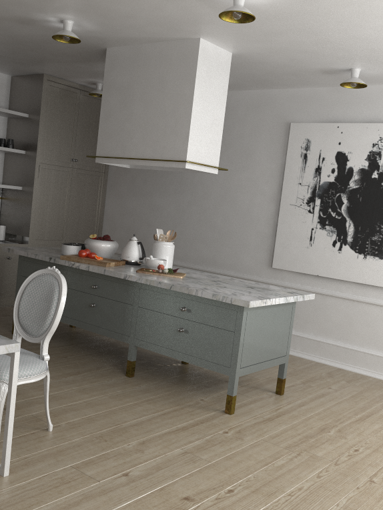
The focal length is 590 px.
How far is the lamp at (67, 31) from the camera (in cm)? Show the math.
Endpoints: (52, 38), (79, 39)
Actual span ≈ 18.3 cm
Span in the image = √((79 - 52)² + (39 - 38)²) = 27 px
Depth = focal length × actual span / span in the image = 590 × 18.3 / 27 = 399.9 cm
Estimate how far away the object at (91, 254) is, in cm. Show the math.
Endpoints: (78, 253), (102, 257)
Actual span ≈ 18.5 cm
Span in the image = √((102 - 78)² + (257 - 253)²) = 24 px
Depth = focal length × actual span / span in the image = 590 × 18.5 / 24 = 454.8 cm
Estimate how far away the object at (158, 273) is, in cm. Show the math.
Endpoints: (136, 270), (185, 276)
Actual span ≈ 34.9 cm
Span in the image = √((185 - 136)² + (276 - 270)²) = 49 px
Depth = focal length × actual span / span in the image = 590 × 34.9 / 49 = 420.2 cm
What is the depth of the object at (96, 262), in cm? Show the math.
Endpoints: (59, 258), (124, 264)
Actual span ≈ 49.2 cm
Span in the image = √((124 - 59)² + (264 - 258)²) = 65 px
Depth = focal length × actual span / span in the image = 590 × 49.2 / 65 = 446.6 cm
